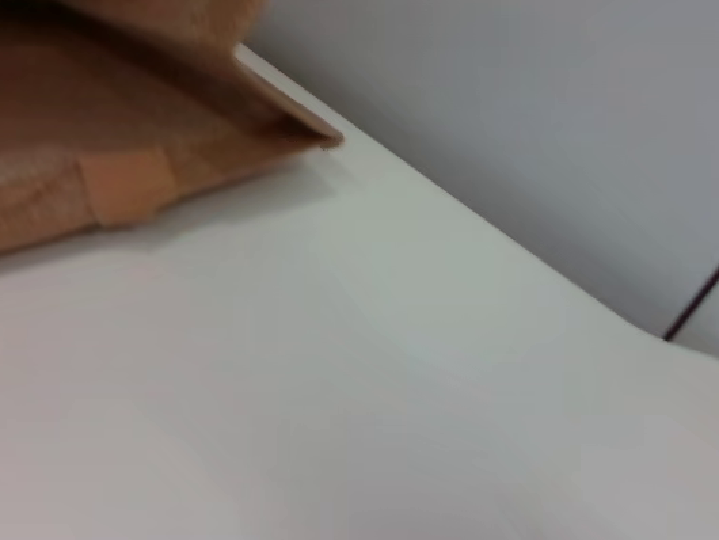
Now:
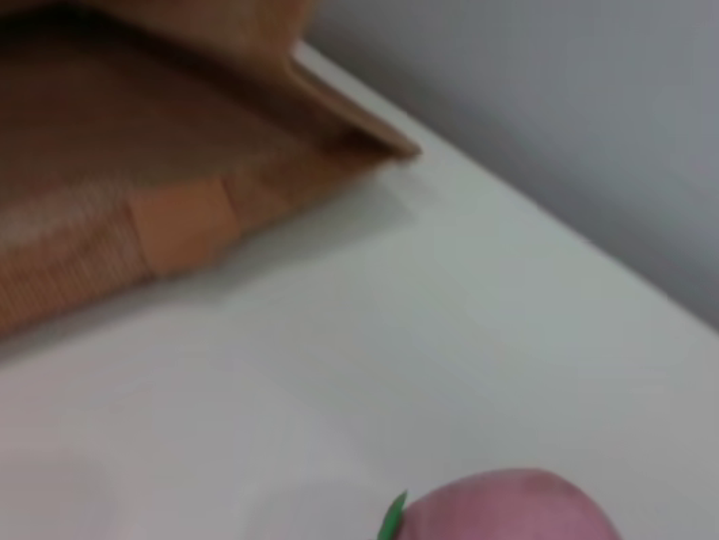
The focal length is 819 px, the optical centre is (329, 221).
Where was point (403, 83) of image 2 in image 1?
[331, 84]
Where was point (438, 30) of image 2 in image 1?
[364, 36]
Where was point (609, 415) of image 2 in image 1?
[496, 360]
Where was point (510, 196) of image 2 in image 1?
[422, 183]
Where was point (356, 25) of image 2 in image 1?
[290, 29]
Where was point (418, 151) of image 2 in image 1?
[341, 138]
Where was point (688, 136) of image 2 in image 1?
[572, 132]
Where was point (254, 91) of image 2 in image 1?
[194, 79]
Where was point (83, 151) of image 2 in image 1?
[34, 117]
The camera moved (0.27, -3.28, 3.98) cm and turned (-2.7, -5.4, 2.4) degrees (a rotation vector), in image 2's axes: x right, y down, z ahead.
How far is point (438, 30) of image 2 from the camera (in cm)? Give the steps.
Same point in image 1: (364, 36)
Lens distortion: small
Corrected for the turn = (364, 36) rotated by (2.7, 5.4, -2.4) degrees = (434, -10)
Disparity in y = -10 − 30 = -40 px
Pixels from centre = -10 − 221 = -231 px
Depth = (focal length × move down − pixels from centre × move ahead) ÷ disparity = (819 × (-3.28) − (-231) × 3.98) ÷ (-40) = (-2686.32 − (-919.38)) ÷ (-40) = -1766.94 ÷ (-40) = 44.2 cm
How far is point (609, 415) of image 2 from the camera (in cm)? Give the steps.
Same point in image 1: (496, 360)
Lens distortion: small
Corrected for the turn = (496, 360) rotated by (2.7, 5.4, -2.4) degrees = (582, 315)
Disparity in y = 315 − 415 = -100 px
Pixels from centre = 315 − 221 = 94 px
Depth = (focal length × move down − pixels from centre × move ahead) ÷ disparity = (819 × (-3.28) − 94 × 3.98) ÷ (-100) = (-2686.32 − 374.12) ÷ (-100) = -3060.44 ÷ (-100) = 30.6 cm
